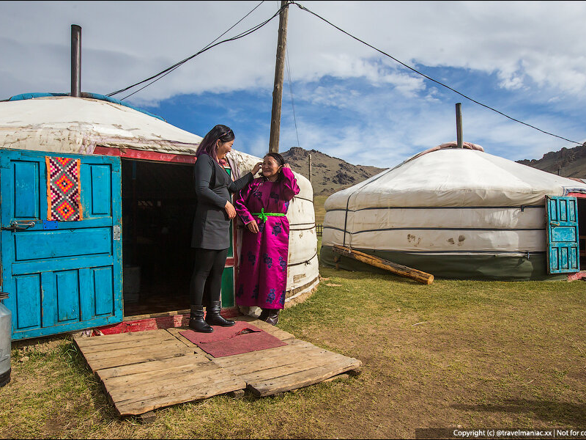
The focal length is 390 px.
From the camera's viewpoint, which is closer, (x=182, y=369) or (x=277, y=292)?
(x=182, y=369)

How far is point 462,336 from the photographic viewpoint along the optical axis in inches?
123

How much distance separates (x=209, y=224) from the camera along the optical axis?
2.67 metres

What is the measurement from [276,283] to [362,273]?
139 inches

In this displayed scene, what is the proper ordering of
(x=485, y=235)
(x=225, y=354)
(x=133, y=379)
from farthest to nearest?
(x=485, y=235) > (x=225, y=354) > (x=133, y=379)

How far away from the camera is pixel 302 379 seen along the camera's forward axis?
1973mm

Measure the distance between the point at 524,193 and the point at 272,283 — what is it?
443 cm

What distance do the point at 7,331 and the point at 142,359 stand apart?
657 mm

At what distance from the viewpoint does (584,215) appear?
27.3 feet

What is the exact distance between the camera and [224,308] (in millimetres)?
3275

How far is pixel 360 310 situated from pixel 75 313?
2.58 m

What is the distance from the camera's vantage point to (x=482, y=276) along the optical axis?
5723mm

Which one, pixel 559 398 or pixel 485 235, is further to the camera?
pixel 485 235

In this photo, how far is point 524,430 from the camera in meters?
1.62

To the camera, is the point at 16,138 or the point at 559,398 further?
the point at 16,138

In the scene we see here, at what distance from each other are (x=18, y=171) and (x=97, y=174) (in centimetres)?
44

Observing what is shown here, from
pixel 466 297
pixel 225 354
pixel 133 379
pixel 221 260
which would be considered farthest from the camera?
pixel 466 297

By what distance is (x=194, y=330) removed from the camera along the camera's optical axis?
2774 mm

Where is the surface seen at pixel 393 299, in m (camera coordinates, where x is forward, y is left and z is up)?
(4.56, -1.20, -0.95)

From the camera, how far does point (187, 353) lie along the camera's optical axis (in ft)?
7.59

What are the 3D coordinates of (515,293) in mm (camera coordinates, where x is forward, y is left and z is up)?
(4809, -2816, -933)

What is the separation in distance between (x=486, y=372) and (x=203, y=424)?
1733 millimetres

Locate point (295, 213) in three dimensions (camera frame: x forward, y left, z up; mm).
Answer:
(4016, -29, 64)
